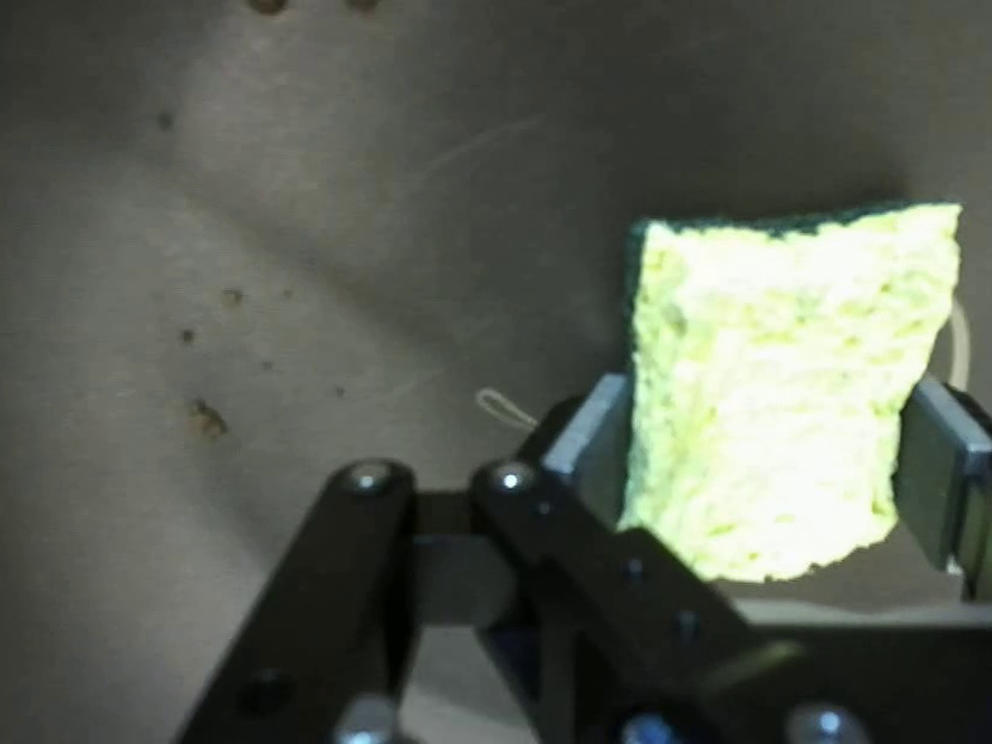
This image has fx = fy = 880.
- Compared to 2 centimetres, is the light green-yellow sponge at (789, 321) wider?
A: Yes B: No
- A: Yes
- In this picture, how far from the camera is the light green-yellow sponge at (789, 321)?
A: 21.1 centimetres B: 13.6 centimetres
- B: 13.6 centimetres
